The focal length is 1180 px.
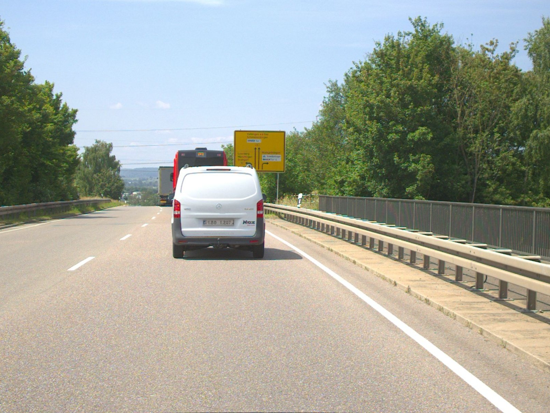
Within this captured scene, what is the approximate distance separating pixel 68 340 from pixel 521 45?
46706 mm

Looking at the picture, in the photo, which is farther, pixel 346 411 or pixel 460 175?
pixel 460 175

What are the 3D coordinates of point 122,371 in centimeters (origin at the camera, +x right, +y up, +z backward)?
(-123, -132, -952)

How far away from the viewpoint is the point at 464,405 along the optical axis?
8158mm

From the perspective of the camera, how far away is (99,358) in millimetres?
10293

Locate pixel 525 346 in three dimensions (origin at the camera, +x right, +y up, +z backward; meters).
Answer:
(2.21, -1.23, -10.44)

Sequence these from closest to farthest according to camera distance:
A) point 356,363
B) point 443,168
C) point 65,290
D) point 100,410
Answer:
point 100,410 < point 356,363 < point 65,290 < point 443,168

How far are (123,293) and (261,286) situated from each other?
7.34 feet

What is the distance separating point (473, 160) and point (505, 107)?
177 inches

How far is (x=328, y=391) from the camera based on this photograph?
8.58m

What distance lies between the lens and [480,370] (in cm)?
956

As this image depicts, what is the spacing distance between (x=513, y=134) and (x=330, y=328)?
46.1 meters

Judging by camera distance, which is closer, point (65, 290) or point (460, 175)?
point (65, 290)

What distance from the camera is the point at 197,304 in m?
14.7

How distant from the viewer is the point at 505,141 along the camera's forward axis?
5450cm

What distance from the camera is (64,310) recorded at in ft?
46.2

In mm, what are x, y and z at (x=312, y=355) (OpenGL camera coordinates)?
(333, -1306, -10434)

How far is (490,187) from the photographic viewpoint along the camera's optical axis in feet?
176

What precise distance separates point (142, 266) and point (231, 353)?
11.2 metres

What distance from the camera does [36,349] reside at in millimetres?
10681

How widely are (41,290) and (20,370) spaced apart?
7.22 m

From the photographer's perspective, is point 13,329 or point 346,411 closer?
point 346,411

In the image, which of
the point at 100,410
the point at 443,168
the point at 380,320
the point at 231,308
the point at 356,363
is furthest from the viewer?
the point at 443,168
